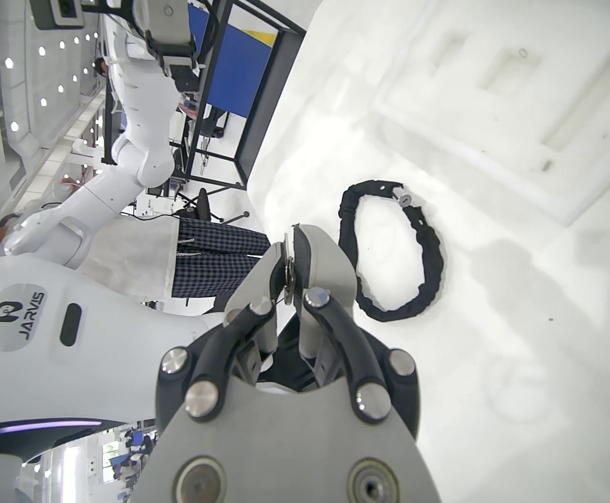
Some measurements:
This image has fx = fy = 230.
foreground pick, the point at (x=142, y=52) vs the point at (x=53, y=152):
The point at (x=142, y=52)
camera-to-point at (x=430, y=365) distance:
0.301 metres
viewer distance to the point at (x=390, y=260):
0.365 metres
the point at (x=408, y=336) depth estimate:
0.331 metres
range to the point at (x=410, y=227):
0.341 metres
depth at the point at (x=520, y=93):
0.215 metres
